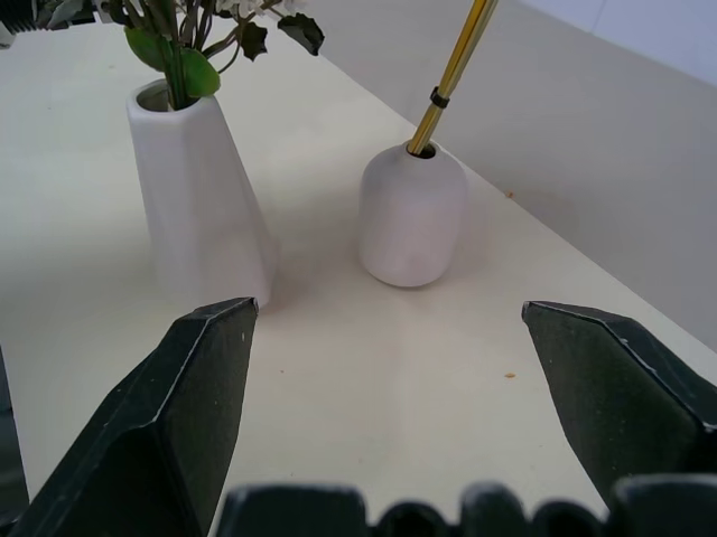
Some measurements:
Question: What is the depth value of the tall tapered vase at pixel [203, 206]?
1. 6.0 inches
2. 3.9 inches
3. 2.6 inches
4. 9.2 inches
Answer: 4. 9.2 inches

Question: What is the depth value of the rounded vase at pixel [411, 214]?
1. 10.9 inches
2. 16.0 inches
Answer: 1. 10.9 inches

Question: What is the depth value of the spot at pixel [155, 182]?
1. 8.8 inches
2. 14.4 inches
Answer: 1. 8.8 inches

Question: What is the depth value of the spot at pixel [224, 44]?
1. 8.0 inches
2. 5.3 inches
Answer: 1. 8.0 inches

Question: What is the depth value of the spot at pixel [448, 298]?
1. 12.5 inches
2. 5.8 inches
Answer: 1. 12.5 inches

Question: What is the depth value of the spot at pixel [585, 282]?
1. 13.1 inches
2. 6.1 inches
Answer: 1. 13.1 inches

